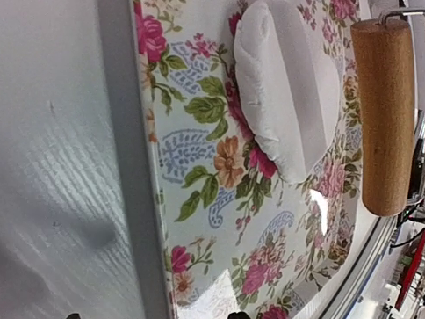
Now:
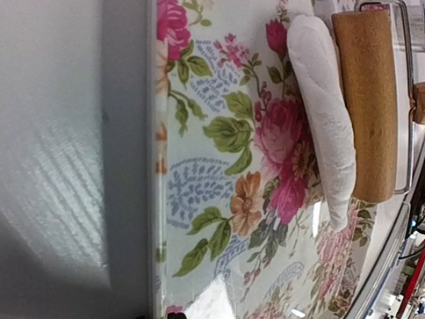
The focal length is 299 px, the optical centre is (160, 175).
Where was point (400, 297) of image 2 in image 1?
[398, 287]
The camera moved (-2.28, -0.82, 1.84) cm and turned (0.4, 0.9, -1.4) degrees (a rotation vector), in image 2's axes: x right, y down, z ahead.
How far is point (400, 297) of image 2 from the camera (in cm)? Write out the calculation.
Same point in image 1: (398, 287)
Lens distortion: too large to triangulate
Depth by eye ≈ 59.5 cm
